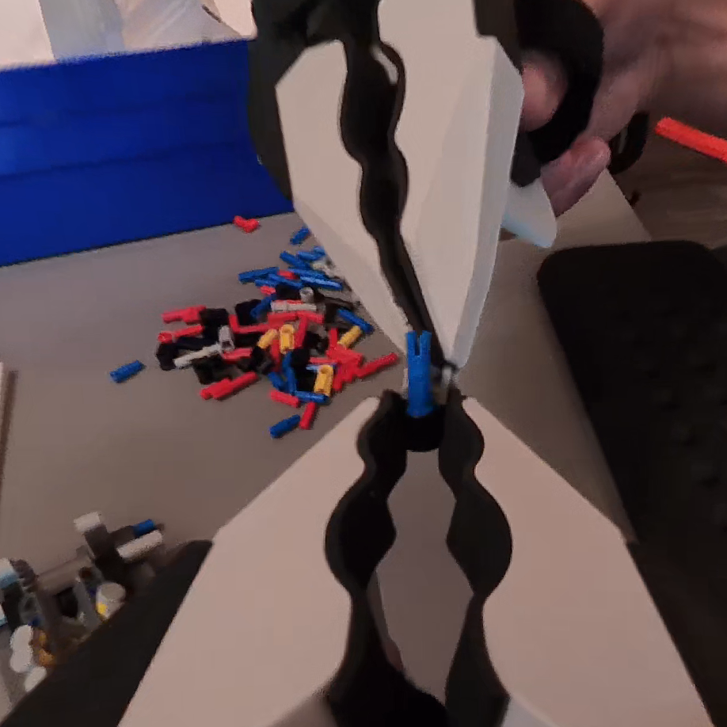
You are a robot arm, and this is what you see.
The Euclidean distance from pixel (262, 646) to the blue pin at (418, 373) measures 68 millimeters.
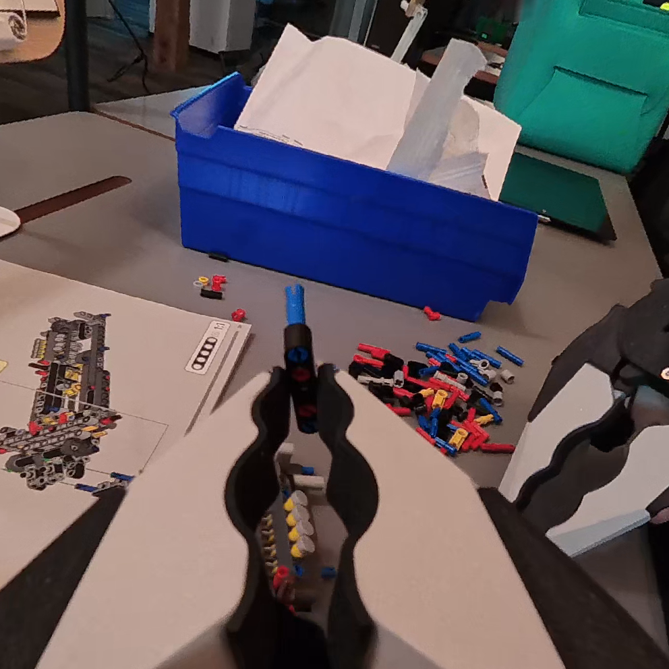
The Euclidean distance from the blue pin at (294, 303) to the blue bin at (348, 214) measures 316 millimeters.
